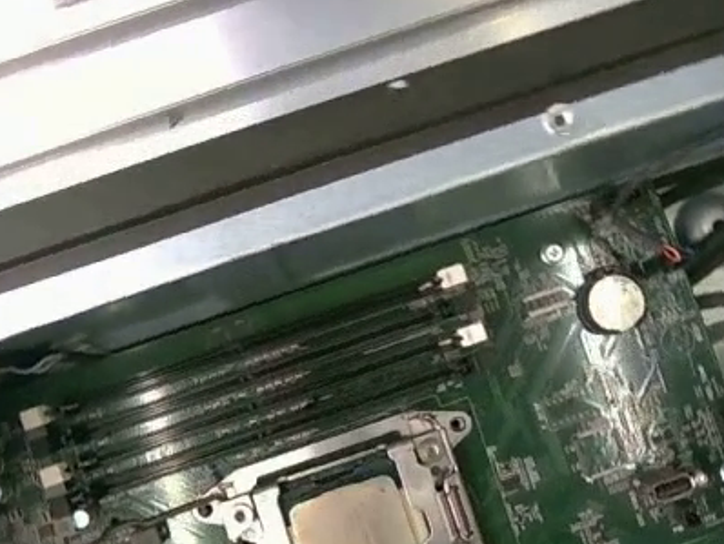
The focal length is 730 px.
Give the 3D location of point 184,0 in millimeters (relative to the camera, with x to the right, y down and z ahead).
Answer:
(-71, -107, 293)

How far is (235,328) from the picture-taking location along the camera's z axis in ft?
0.832

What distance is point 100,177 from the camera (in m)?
0.108

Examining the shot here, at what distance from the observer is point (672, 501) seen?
25.0 centimetres

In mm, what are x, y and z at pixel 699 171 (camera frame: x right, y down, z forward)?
(129, -38, 283)

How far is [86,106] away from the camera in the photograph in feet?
0.940

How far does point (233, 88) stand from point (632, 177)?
15.4 centimetres

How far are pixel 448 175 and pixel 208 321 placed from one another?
0.161 meters

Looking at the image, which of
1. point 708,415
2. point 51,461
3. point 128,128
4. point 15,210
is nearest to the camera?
point 15,210

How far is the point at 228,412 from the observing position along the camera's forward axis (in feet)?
0.818

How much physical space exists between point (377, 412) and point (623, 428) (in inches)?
3.46

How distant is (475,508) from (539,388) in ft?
0.158

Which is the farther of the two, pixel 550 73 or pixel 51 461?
pixel 51 461

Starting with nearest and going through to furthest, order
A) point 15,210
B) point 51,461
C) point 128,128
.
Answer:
point 15,210 < point 51,461 < point 128,128

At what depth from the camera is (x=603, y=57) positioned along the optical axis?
113mm

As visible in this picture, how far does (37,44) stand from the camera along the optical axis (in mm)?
288

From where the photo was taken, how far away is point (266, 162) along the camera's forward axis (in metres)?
0.109

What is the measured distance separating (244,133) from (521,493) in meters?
0.188

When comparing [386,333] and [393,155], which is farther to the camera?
[386,333]

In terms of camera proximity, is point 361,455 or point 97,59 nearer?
point 361,455

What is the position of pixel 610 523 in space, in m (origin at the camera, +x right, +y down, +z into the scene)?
(0.088, 0.089, 0.252)

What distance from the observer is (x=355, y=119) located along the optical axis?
0.364ft
